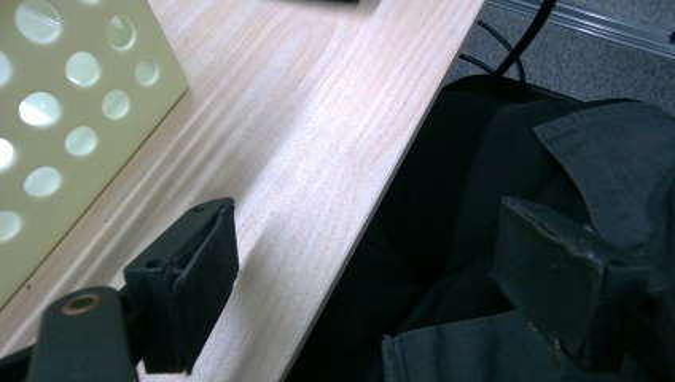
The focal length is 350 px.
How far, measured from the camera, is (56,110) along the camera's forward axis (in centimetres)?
9.7

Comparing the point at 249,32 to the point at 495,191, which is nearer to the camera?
the point at 249,32

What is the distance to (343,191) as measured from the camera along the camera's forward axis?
0.119 meters

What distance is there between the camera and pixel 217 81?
13.8cm

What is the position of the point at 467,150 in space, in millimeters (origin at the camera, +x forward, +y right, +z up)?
(261, 98, 31)

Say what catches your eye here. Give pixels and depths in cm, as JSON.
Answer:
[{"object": "pale yellow perforated basket", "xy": [56, 120], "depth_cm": 9.8}]

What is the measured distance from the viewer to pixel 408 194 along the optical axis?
272 millimetres

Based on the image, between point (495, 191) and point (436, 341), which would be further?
point (495, 191)

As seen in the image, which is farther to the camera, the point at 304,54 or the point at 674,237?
the point at 674,237

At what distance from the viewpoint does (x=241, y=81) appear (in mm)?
138

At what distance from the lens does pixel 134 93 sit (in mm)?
117

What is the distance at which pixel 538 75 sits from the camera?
1015mm

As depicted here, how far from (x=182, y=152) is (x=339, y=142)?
58 millimetres

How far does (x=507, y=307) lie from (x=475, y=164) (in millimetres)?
111

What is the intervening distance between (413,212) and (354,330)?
10.4 cm

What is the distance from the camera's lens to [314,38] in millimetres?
147

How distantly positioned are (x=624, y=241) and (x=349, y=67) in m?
0.173

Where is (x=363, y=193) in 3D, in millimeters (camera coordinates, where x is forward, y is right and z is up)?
(119, 9, -1)
